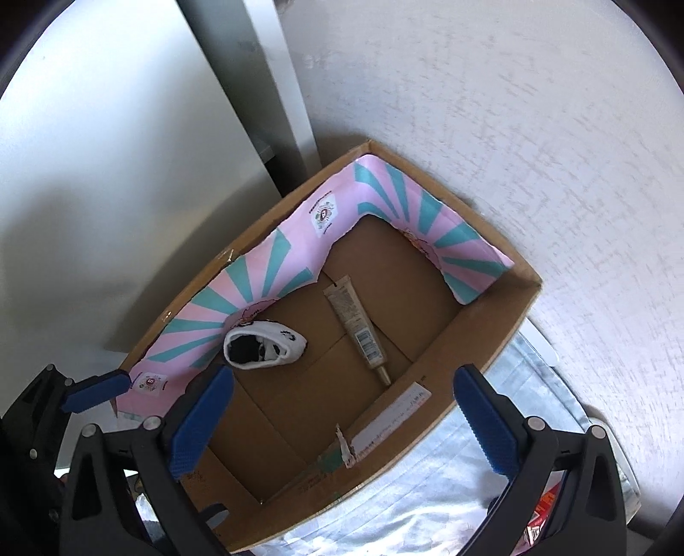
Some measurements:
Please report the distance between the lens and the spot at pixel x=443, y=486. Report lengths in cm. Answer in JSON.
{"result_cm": 20.3}
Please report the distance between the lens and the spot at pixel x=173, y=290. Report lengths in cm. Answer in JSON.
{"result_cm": 22.6}
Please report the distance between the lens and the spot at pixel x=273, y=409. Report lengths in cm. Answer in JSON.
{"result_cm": 24.7}
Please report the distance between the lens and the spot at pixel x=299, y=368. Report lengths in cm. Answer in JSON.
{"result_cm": 25.6}
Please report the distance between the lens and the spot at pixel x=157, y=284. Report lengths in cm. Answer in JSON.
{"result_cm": 20.8}
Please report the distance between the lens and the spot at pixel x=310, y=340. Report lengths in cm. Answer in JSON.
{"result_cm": 26.3}
